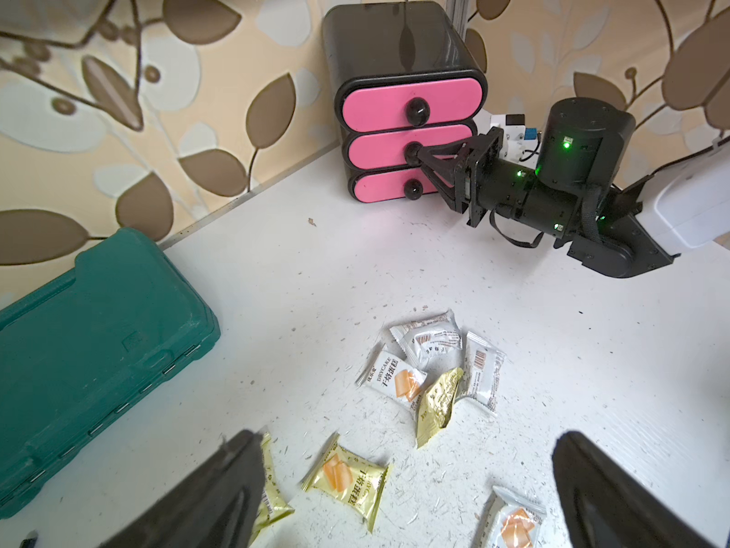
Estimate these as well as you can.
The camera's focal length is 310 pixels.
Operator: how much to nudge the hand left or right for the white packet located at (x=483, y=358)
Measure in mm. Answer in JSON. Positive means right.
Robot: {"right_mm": 86}
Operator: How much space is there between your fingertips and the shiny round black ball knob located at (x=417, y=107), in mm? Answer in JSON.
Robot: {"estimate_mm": 375}
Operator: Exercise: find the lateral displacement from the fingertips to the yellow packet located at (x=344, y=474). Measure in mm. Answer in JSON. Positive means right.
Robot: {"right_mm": -65}
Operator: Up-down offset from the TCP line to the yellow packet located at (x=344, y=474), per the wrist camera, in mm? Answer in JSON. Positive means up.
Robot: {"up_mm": -210}
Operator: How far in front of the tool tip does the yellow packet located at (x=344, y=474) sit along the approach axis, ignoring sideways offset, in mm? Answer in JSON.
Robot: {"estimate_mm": 119}
